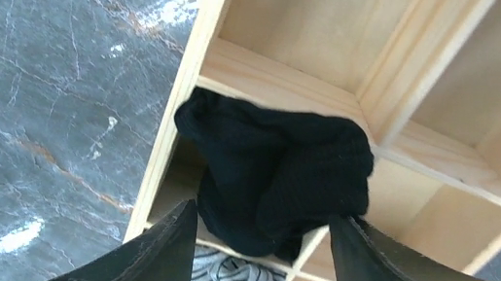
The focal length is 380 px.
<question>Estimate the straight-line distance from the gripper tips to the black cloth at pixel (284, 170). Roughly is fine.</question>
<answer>2 cm</answer>
